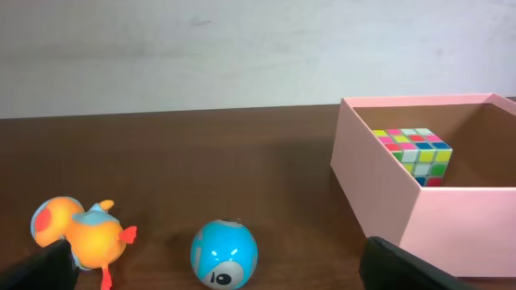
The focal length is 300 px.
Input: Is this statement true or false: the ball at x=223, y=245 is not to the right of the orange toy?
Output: false
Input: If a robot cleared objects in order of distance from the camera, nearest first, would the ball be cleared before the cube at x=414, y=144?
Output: yes
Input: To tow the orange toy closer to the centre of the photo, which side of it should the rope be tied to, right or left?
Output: right
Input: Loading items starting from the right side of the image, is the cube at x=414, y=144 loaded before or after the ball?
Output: before
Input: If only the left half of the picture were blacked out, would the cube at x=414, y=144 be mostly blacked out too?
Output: no
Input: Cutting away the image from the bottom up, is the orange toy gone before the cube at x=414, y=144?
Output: yes
